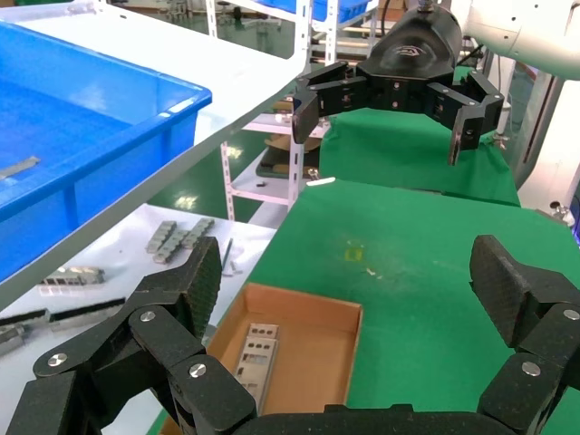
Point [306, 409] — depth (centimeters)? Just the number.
48.3
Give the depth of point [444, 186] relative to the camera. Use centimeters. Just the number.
139.8
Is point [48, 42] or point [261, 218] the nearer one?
point [48, 42]
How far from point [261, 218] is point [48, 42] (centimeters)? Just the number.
170.3
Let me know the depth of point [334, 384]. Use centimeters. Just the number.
50.9
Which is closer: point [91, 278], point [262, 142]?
point [91, 278]
